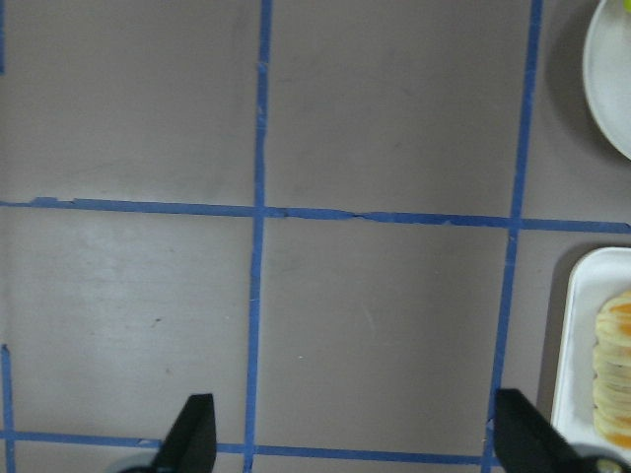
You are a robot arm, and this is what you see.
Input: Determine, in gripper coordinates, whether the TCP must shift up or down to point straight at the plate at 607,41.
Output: Go up.
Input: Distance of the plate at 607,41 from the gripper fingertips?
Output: The plate at 607,41 is 16.1 inches away.
